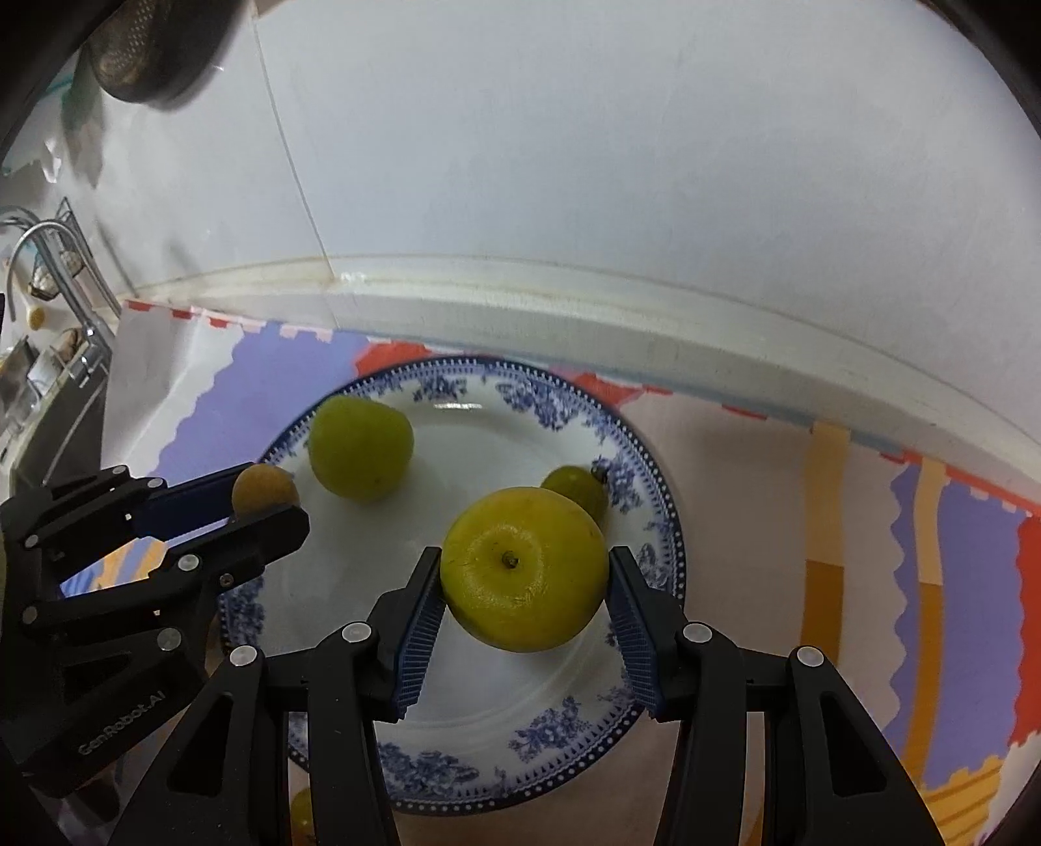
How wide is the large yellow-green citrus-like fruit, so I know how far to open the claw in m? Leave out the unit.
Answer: 0.043
